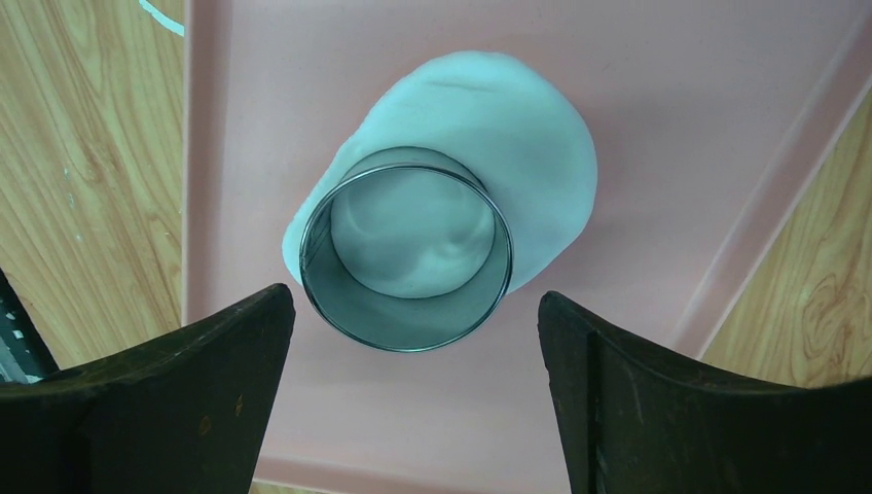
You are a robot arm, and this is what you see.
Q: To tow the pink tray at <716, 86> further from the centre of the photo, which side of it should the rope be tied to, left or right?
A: right
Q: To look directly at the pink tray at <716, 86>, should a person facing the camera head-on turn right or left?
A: left
